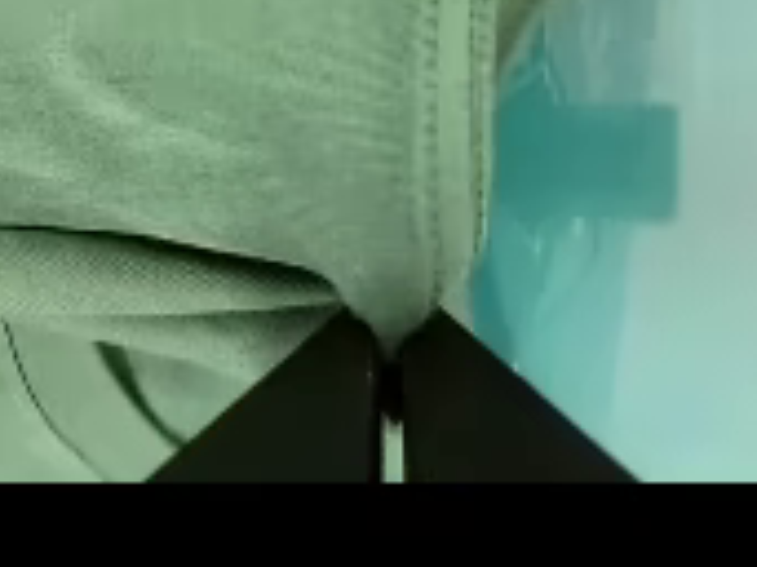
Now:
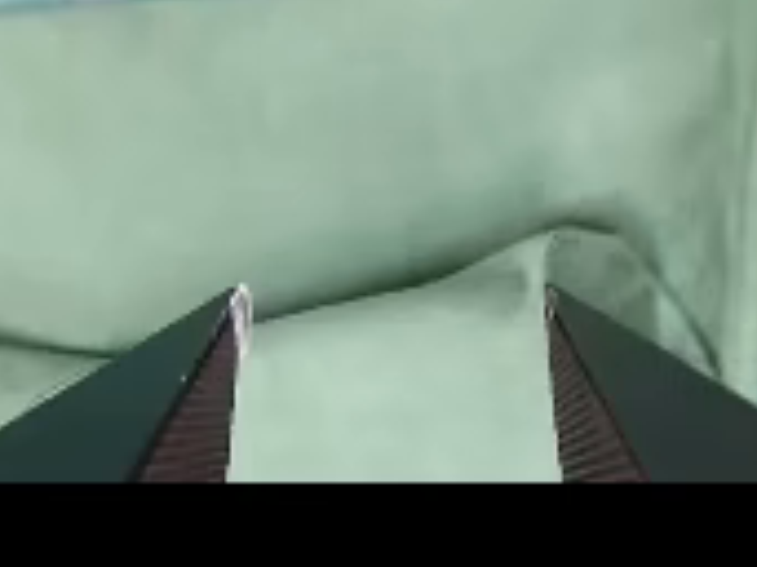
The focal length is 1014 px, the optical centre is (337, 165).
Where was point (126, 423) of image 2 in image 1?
on the gripper
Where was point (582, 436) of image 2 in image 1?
on the gripper
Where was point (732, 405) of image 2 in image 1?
on the gripper
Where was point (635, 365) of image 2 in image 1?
on the gripper
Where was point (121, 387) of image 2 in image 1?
on the gripper
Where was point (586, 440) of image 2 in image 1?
on the gripper
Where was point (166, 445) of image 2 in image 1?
on the gripper
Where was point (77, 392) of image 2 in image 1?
on the gripper
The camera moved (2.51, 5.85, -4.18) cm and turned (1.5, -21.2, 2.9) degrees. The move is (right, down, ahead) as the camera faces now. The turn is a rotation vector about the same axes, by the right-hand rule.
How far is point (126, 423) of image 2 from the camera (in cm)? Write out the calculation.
Same point in image 1: it moves with the camera, so can't triangulate
Depth ≈ 11.6 cm
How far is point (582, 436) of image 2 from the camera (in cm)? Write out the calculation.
Same point in image 1: it moves with the camera, so can't triangulate
Depth ≈ 14.6 cm
